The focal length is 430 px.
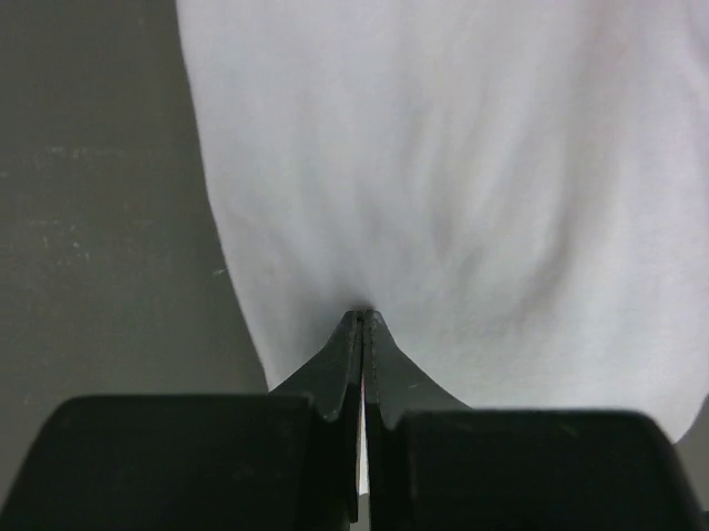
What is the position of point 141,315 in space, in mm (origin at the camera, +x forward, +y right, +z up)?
(154, -79, -18)

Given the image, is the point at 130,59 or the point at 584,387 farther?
the point at 584,387

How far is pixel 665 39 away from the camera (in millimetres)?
131

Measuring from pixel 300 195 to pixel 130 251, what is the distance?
0.063 m

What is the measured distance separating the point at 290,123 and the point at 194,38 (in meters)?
0.038

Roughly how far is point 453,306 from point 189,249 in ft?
0.312

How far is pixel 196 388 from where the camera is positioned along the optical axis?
16.5 cm

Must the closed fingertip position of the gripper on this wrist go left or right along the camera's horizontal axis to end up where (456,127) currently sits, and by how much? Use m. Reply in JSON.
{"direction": "right", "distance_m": 0.030}

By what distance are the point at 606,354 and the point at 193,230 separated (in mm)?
154

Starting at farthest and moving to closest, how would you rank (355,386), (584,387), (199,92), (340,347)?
1. (584,387)
2. (199,92)
3. (340,347)
4. (355,386)

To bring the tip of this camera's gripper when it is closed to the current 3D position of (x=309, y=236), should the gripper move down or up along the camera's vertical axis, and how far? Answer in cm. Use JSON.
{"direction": "up", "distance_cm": 2.9}

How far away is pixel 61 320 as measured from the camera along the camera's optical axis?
150 millimetres

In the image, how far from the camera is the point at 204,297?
15.7cm

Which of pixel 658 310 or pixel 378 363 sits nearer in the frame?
pixel 378 363

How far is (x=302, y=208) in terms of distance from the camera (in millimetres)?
144

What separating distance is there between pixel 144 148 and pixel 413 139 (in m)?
0.088

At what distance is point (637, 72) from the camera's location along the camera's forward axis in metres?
0.133

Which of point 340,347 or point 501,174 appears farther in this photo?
point 501,174

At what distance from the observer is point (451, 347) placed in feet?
0.508

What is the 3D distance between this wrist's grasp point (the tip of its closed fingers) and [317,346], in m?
0.021

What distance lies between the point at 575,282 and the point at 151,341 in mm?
152

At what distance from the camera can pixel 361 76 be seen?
133mm

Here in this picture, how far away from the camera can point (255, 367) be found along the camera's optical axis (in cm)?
16.7

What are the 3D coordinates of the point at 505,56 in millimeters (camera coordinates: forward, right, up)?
(134, 45, 65)

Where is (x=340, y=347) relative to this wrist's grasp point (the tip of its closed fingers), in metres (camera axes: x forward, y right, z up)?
(-0.042, -0.006, -0.001)

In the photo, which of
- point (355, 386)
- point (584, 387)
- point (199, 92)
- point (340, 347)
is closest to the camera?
point (355, 386)

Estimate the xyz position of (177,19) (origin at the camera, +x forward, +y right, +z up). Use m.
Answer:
(0.134, -0.057, 0.077)
